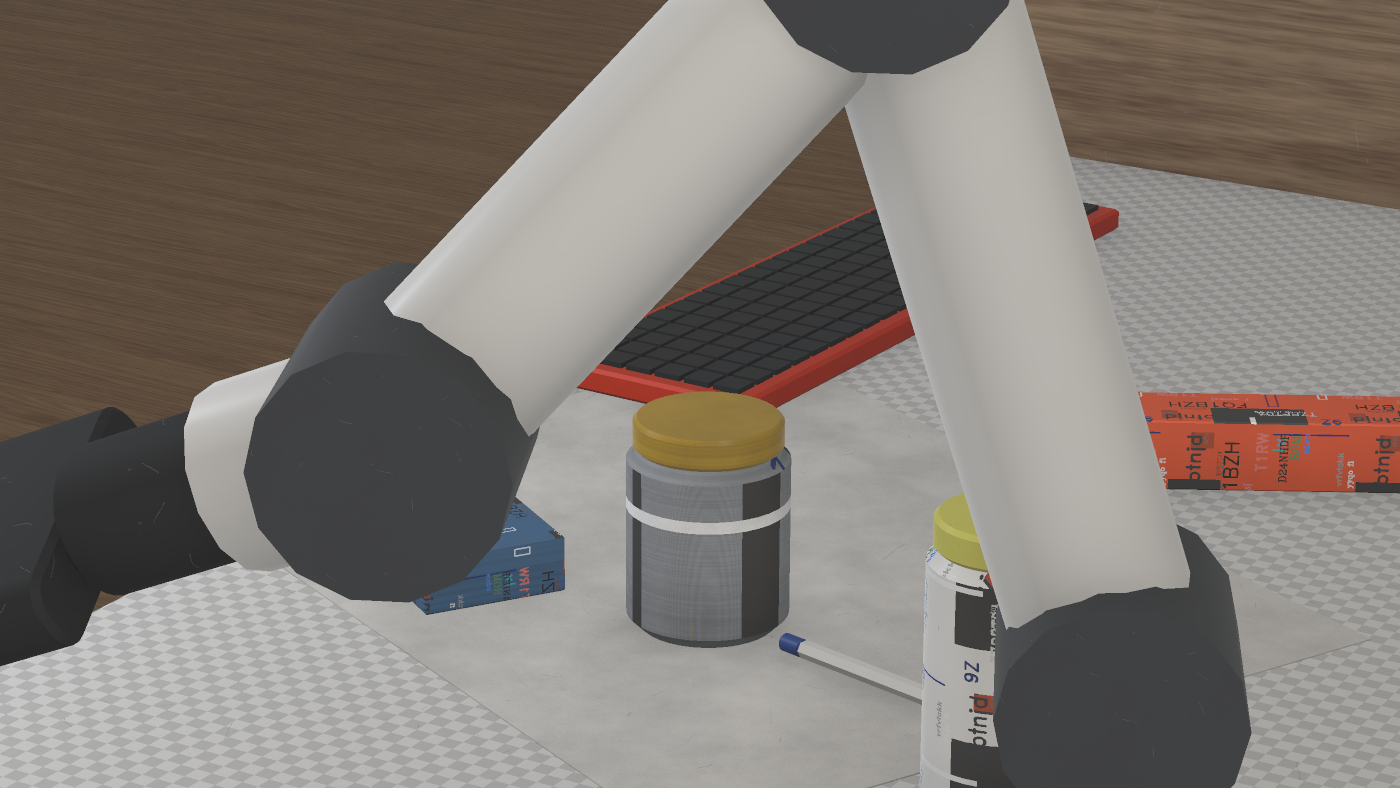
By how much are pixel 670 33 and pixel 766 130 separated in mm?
48

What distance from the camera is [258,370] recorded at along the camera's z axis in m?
1.333

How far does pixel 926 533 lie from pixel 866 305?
31.3 centimetres

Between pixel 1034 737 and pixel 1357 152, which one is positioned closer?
pixel 1034 737

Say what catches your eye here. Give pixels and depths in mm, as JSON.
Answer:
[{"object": "jar", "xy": [708, 519], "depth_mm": 1653}]

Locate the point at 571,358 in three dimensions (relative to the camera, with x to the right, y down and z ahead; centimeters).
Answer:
(-4.5, -1.2, 129.0)

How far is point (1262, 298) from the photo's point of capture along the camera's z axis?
2172 mm

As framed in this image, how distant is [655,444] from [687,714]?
12.6 centimetres

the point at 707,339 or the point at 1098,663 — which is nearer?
the point at 1098,663

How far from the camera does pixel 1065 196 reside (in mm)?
1314

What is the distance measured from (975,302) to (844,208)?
3.839m

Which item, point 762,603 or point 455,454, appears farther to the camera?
point 762,603

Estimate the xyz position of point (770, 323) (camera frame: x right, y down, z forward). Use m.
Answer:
(0.040, -0.040, 2.068)

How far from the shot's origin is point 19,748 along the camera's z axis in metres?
1.578

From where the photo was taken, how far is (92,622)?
1707 millimetres

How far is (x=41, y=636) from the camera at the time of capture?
1.337 metres

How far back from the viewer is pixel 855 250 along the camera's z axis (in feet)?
7.213

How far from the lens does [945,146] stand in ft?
4.233
